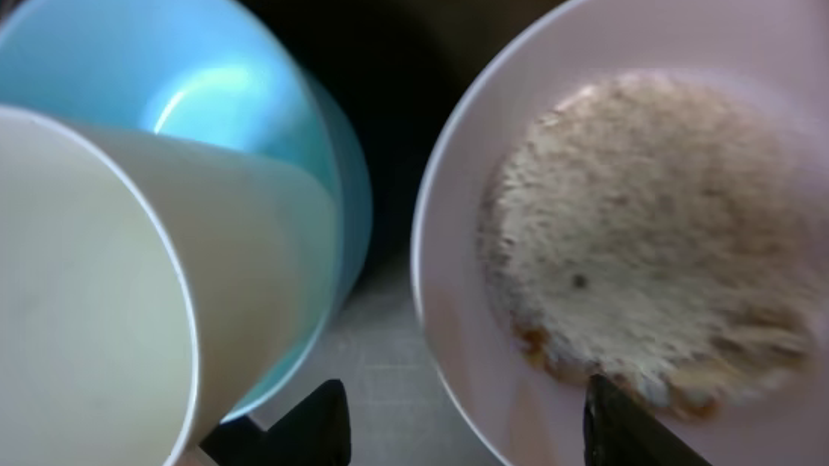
Could you work out the full three-part move from my fingertips to the bowl near <775, 53>, in millimetres? Answer in a sentence.
Answer:
The fingertips need to go 81 millimetres to the right, 63 millimetres up and 62 millimetres forward.
